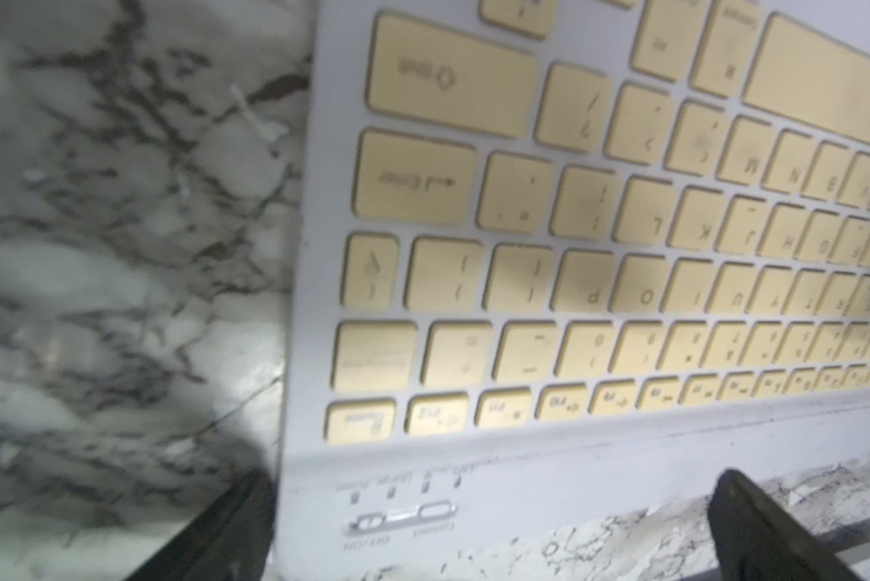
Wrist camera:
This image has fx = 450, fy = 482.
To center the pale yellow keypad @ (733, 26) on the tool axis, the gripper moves 5.3 cm right and 8.2 cm up.
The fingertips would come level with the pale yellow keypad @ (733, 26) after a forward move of 4.3 cm.
